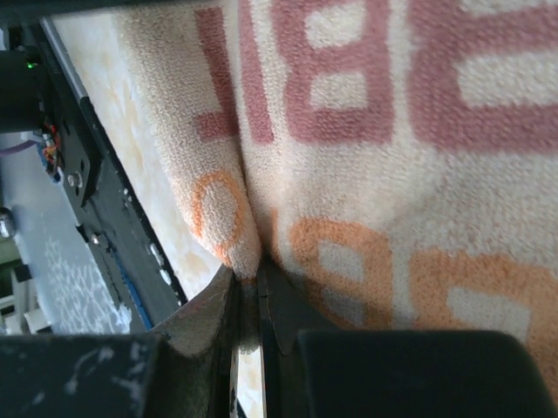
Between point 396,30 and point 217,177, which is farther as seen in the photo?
point 217,177

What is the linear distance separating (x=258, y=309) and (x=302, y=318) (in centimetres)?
3.3

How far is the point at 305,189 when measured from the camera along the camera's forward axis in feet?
0.36

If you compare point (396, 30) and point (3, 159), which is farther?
point (3, 159)

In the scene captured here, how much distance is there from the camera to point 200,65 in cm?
11.8

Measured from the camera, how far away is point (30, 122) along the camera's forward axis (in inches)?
11.33

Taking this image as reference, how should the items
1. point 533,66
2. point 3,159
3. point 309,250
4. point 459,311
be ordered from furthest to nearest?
point 3,159
point 309,250
point 459,311
point 533,66

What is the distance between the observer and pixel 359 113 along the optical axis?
9.2cm

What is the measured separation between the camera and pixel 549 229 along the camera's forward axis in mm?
71

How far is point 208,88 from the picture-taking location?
0.392 ft

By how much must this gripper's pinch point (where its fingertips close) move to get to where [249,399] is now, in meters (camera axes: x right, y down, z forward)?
(-0.005, 0.079, 0.049)

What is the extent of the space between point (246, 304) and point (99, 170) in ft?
0.66

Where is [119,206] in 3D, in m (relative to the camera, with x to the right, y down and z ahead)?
(-0.114, -0.002, 0.264)

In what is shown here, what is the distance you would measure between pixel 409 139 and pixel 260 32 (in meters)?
0.05

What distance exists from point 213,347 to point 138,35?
99mm

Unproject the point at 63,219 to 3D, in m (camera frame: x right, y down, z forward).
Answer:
(-0.225, 0.011, 0.382)

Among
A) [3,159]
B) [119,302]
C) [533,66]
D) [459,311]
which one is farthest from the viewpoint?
[3,159]

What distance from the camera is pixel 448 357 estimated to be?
0.03 metres

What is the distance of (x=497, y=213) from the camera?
0.250ft

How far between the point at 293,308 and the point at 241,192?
0.156 feet

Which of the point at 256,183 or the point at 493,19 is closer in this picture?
the point at 493,19

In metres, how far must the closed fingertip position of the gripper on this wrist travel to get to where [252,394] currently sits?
0.09

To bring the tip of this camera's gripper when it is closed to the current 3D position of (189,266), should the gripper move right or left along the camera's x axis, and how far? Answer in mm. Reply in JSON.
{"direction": "left", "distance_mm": 40}

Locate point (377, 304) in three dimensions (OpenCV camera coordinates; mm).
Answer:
(27, 26, 104)

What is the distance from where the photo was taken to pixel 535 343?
0.08 meters

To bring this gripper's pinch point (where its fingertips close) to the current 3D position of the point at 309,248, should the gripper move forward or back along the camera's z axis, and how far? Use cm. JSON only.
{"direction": "back", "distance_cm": 3.4}
